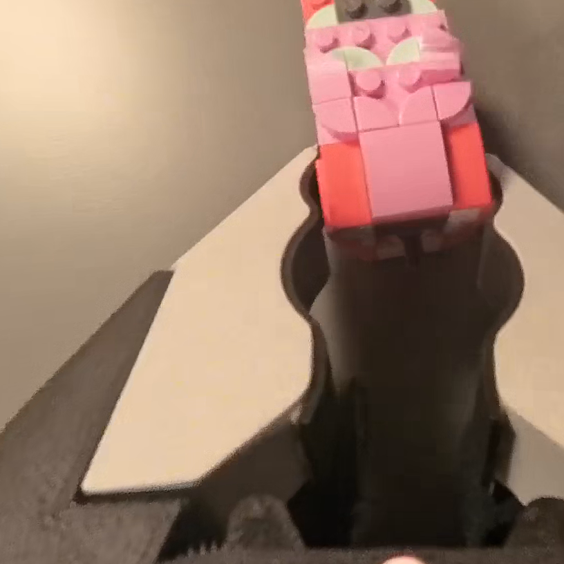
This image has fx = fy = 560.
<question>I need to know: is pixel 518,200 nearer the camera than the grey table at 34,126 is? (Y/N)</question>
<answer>Y</answer>
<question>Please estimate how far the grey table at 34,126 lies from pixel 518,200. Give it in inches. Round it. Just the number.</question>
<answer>5</answer>
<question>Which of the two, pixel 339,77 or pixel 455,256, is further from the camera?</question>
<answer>pixel 455,256</answer>
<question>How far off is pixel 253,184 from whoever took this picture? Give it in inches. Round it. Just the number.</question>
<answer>6</answer>
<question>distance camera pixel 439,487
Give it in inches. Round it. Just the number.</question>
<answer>5</answer>
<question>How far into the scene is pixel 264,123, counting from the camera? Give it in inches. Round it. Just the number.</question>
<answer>6</answer>
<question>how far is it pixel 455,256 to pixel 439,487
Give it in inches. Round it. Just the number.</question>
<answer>2</answer>
